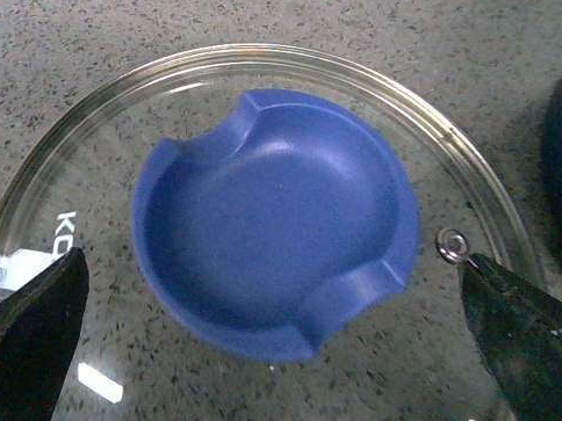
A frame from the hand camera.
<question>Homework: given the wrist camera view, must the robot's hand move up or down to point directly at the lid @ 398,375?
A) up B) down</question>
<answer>B</answer>
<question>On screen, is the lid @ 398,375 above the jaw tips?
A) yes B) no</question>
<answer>B</answer>
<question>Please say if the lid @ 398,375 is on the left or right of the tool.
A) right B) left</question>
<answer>A</answer>
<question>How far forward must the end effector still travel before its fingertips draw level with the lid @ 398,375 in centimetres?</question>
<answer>0.6 cm</answer>
